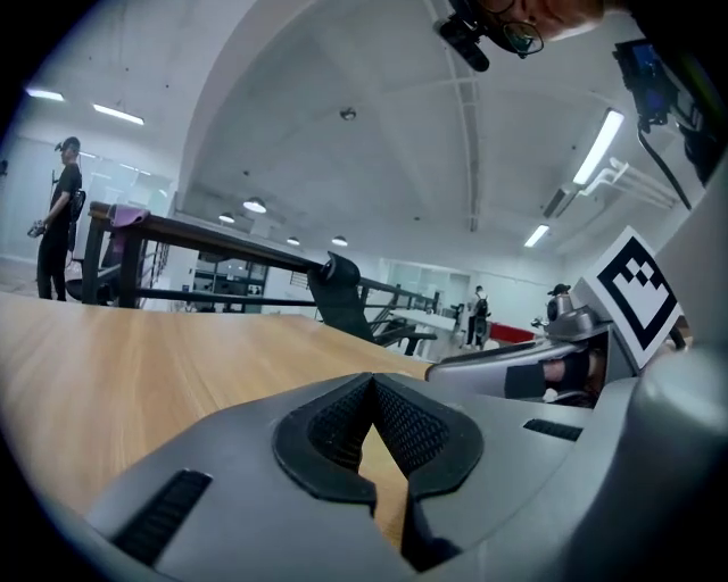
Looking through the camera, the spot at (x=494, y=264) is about 423 centimeters away.
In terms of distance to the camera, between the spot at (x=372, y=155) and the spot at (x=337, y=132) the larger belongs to the spot at (x=372, y=155).
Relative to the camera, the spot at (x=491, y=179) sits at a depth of 242 centimeters.
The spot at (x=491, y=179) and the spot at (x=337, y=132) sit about 286 centimeters from each other.
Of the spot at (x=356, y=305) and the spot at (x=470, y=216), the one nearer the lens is the spot at (x=356, y=305).
